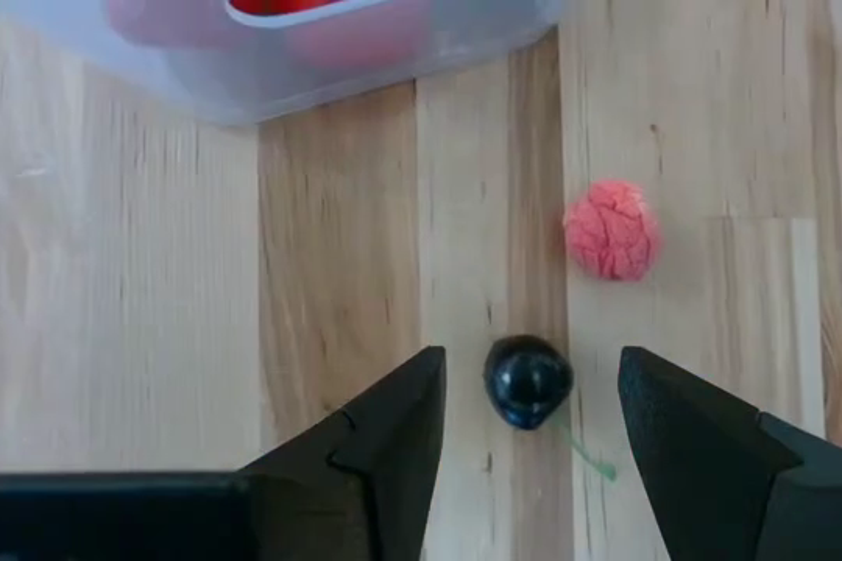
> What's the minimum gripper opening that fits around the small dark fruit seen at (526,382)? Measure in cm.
2.5
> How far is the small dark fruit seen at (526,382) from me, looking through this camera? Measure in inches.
5.2
